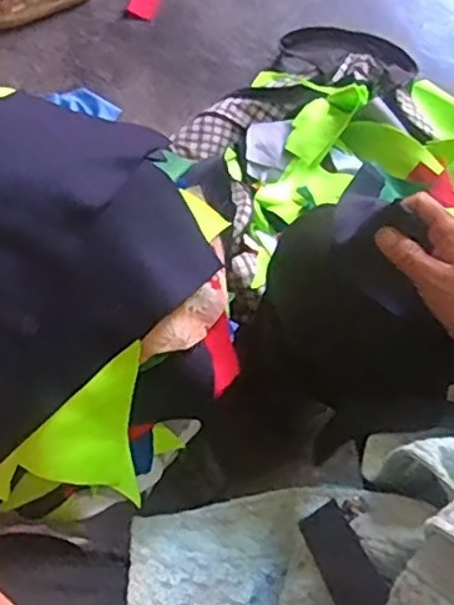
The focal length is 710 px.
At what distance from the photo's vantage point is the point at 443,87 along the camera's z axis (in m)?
1.122

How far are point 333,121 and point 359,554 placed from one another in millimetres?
712

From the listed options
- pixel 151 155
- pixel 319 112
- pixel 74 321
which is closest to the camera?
pixel 74 321

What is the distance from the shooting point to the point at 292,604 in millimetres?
473

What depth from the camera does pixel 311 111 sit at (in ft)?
3.354

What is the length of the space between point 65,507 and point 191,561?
0.104 metres

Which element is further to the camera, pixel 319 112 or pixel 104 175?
pixel 319 112

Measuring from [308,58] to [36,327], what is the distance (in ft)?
2.553

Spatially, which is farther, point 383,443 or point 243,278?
point 243,278

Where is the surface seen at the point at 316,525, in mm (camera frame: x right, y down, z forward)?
(60, 150, 493)

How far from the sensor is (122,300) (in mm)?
514

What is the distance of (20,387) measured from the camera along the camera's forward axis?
492 millimetres

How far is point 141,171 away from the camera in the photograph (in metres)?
0.550

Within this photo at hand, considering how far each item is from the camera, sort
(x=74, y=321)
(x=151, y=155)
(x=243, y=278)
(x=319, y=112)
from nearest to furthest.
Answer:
(x=74, y=321) → (x=151, y=155) → (x=243, y=278) → (x=319, y=112)

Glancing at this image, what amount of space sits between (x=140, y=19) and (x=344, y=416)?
817mm

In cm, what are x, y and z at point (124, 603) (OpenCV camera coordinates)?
(-7.2, 20.7, 50.0)

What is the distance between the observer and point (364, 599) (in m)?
0.424

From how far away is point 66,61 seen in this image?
1.132 meters

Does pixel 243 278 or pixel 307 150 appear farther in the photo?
pixel 307 150

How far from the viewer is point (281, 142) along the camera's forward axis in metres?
1.038

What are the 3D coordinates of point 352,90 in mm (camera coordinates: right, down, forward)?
(184, -312, 1024)

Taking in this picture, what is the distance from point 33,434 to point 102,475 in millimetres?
63

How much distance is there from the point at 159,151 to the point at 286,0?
76.2 centimetres
